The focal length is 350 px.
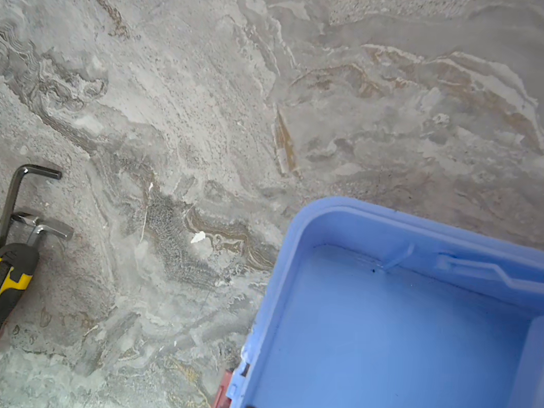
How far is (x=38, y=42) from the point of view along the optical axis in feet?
1.134

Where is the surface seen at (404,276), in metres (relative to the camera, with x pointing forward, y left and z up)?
(0.249, -0.078, -0.044)

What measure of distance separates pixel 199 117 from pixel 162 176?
0.191ft

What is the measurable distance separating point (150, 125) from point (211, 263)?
133 millimetres

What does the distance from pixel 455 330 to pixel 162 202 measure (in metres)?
0.212

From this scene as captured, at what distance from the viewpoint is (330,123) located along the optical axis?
0.288 metres

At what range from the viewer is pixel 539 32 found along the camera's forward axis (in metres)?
0.294

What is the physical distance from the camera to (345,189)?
272mm

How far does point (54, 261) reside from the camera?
27.2 centimetres

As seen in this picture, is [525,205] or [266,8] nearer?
[525,205]

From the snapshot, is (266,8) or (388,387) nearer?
(388,387)

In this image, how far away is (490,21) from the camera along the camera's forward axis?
0.299 meters

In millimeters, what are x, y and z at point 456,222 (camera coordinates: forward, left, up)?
(262, -109, -12)

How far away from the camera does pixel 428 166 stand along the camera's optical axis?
0.273 meters

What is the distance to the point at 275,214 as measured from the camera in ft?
0.889

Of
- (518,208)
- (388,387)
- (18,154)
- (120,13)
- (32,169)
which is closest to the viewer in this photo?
(388,387)

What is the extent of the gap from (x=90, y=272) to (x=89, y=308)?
0.029m

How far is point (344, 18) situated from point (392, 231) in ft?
0.625

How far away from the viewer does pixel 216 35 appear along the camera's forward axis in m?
0.321

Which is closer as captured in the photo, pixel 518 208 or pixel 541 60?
pixel 518 208

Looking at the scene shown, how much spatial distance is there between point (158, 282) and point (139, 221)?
5.4 centimetres

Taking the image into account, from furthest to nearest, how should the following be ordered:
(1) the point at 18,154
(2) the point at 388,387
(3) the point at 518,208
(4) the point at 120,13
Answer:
(4) the point at 120,13 → (1) the point at 18,154 → (3) the point at 518,208 → (2) the point at 388,387

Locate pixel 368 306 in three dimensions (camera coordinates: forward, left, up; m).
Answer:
(0.244, -0.057, -0.062)
